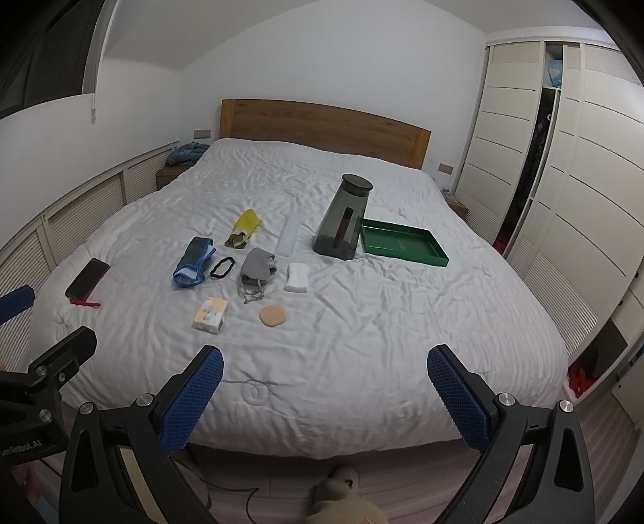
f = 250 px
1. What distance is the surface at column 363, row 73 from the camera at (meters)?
1.464 meters
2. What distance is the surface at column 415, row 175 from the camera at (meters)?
1.421 meters
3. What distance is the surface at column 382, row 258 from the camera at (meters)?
0.606 meters
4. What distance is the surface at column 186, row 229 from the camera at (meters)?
0.569 meters
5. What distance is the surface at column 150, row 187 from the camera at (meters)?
1.393 meters
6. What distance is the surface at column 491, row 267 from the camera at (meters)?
0.701 meters
